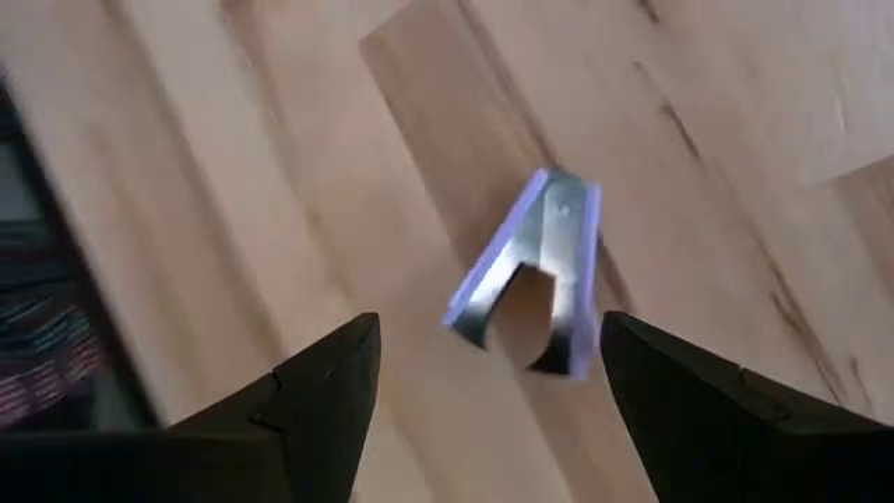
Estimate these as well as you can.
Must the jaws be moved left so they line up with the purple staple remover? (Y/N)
N
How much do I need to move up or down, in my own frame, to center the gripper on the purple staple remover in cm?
up: 1.4 centimetres
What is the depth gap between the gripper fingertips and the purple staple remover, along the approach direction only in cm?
2.6 centimetres
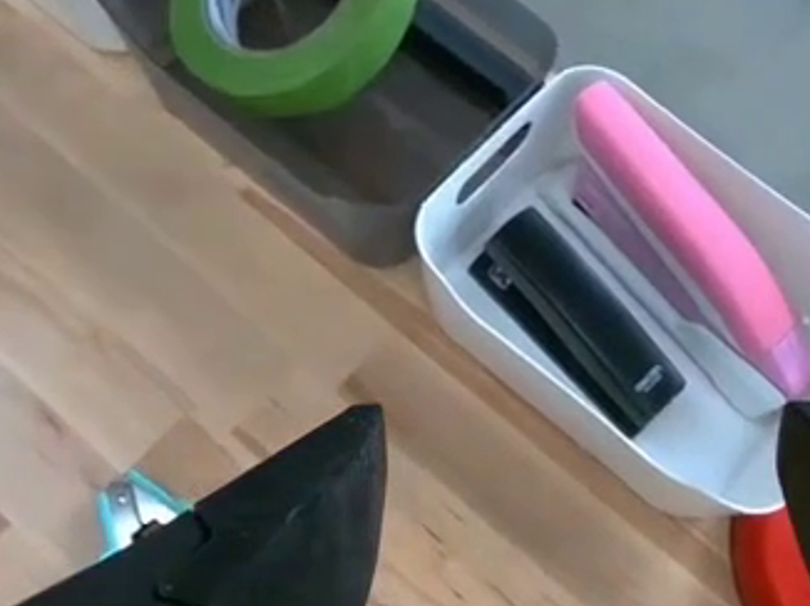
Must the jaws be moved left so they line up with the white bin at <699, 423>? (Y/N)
N
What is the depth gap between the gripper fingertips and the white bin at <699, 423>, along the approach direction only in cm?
26.0 centimetres
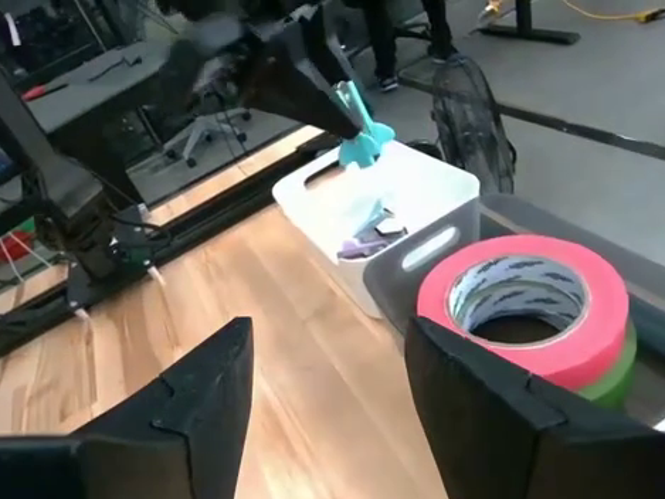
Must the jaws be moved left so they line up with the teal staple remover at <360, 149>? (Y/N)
N
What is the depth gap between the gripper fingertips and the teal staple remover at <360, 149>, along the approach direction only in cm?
21.4 centimetres
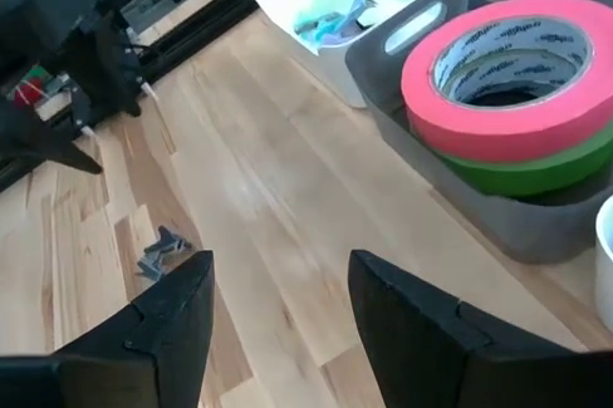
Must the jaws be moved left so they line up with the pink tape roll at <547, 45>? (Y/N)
N
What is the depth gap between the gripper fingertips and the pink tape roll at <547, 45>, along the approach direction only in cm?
18.1 centimetres
